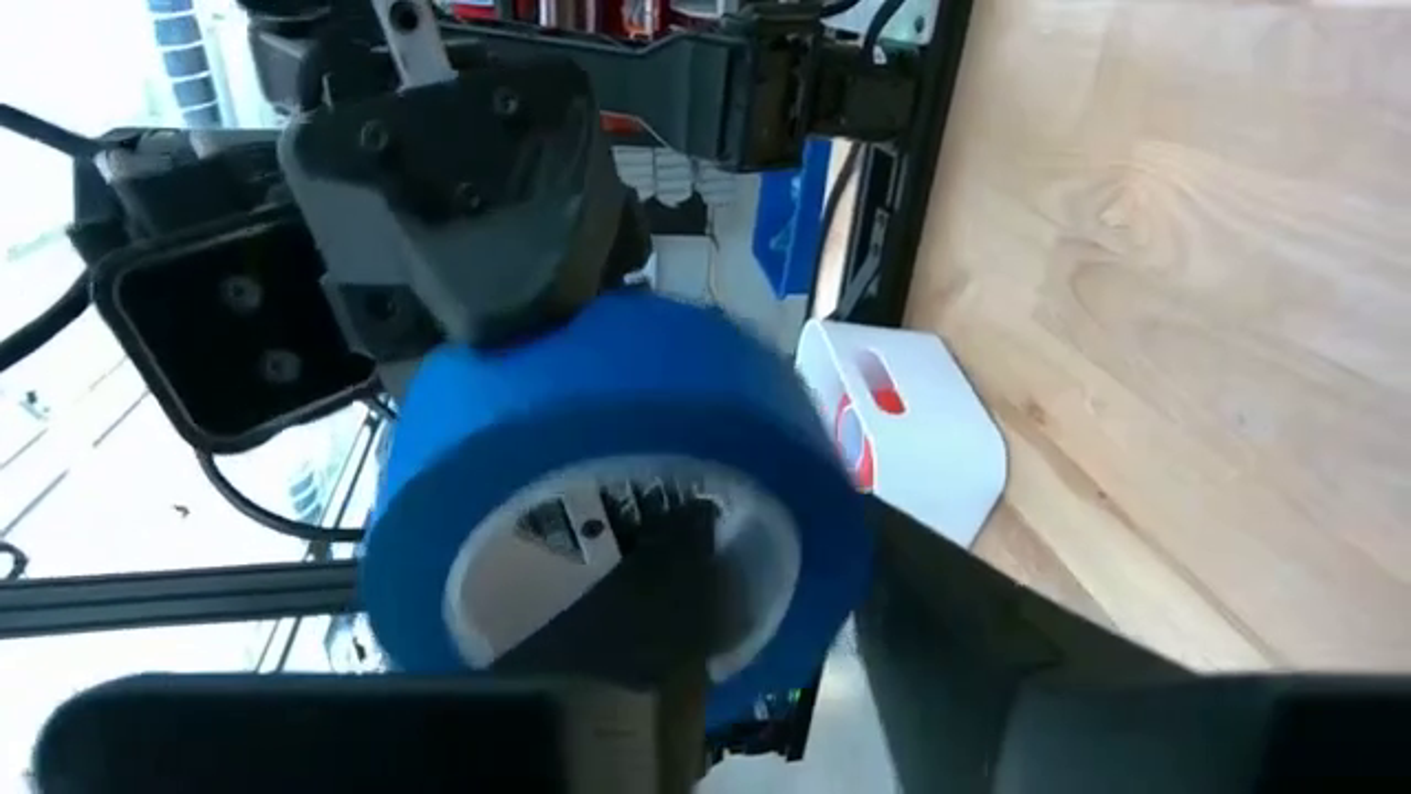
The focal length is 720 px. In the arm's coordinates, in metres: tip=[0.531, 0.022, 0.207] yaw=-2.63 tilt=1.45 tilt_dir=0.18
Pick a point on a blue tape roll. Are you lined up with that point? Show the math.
Blue tape roll: pixel (649, 382)
Where the gripper would land, going straight down: (777, 524)
Gap right in the image ≈ 0.027 m, ignoring height (the point only appears left of the landing spot because of the viewpoint)
Gap up in the image ≈ 0.022 m
Image right, in the arm's axes = (cos(yaw), sin(yaw)) = (cos(-2.63), sin(-2.63)) = (-0.872, -0.490)
Image up, in the arm's axes = (-sin(yaw), cos(yaw)) = (0.490, -0.872)
Move = gap right × image right + gap up × image up = 0.027 × (-0.872, -0.490) + 0.022 × (0.490, -0.872) = (-0.013, -0.032) m
Target = tip + move = (0.531, 0.022) + (-0.013, -0.032) = (0.518, -0.010) m
Length of the move = √((-0.013)² + (-0.032)²) = 0.035 m
Lined up (within 0.02 m)? 0.035 ≥ 0.02, so no
